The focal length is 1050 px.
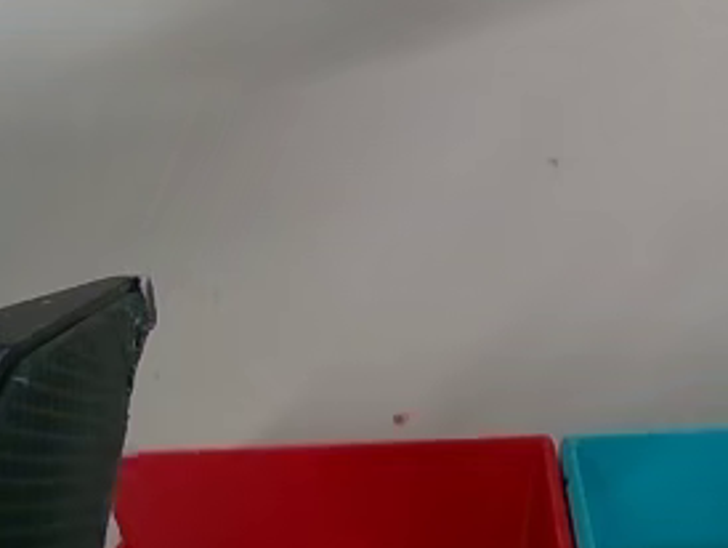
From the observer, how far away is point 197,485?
0.180 meters

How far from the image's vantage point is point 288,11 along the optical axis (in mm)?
347

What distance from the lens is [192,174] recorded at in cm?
28.6

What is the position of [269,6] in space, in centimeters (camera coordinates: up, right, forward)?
(8.9, -3.1, 35.0)

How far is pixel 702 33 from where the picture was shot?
0.332 metres

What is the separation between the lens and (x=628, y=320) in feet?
0.787

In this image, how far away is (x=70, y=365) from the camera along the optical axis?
0.086m

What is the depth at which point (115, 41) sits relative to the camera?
0.338 meters

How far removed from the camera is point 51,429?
0.266 feet

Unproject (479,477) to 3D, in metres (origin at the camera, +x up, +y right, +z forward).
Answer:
(-0.034, 0.020, 0.181)

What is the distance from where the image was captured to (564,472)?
0.575ft
